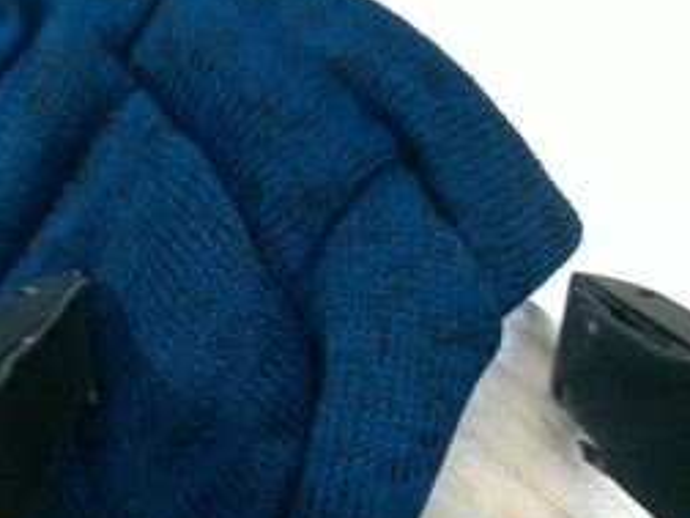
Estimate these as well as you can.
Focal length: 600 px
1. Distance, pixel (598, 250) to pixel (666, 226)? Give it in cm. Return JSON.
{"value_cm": 1.3}
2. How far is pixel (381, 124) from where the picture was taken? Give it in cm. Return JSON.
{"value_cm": 9.5}
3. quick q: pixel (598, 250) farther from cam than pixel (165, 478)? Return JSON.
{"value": true}
